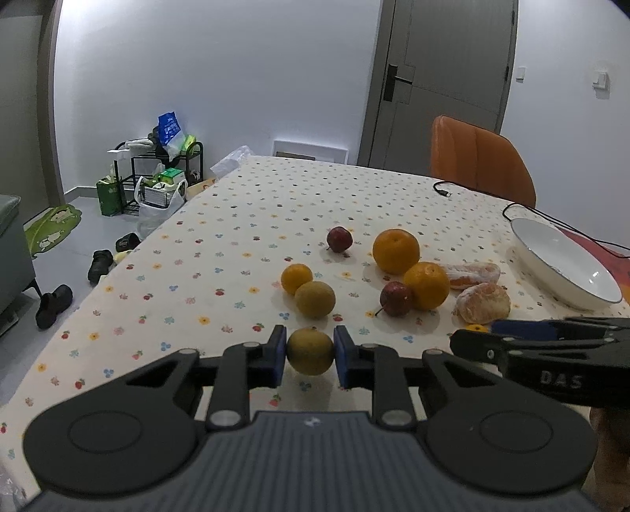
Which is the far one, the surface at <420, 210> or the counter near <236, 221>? The surface at <420, 210>.
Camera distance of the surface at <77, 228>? 157.9 centimeters.
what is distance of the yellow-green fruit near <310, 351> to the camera 13.1 centimeters.
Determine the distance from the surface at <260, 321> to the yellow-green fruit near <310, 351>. 7.2 centimeters.
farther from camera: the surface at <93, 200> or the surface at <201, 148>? The surface at <93, 200>.
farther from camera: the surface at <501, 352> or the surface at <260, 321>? The surface at <260, 321>.
